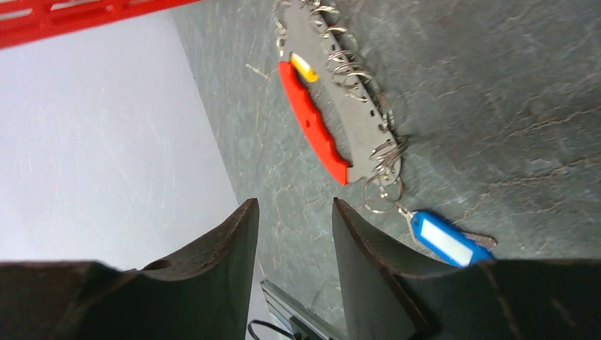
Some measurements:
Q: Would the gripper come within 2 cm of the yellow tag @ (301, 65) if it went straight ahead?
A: Yes.
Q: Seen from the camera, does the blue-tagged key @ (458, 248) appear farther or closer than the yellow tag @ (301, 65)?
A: closer
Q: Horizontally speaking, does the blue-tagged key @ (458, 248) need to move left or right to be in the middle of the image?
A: left
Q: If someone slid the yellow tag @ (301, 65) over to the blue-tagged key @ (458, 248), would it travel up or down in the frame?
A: down
